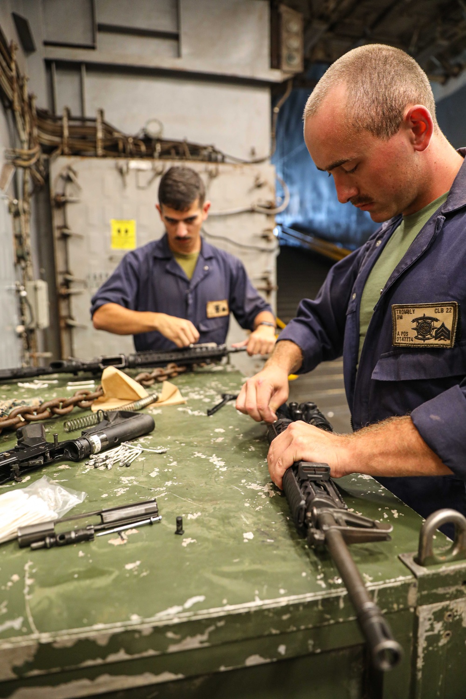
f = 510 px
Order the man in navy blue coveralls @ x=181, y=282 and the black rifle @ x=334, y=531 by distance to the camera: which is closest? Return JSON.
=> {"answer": "black rifle"}
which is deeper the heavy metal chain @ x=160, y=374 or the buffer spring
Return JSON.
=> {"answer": "heavy metal chain"}
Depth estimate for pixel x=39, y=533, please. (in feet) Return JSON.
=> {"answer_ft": 2.2}
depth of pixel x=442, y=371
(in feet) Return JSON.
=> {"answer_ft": 2.7}
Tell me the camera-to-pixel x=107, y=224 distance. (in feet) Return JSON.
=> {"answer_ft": 8.7}
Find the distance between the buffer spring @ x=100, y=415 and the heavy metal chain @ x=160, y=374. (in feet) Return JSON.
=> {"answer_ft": 1.1}
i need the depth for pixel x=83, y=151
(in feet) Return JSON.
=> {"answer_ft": 8.7}
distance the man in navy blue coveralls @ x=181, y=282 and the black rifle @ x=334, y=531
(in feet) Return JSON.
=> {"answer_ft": 4.2}
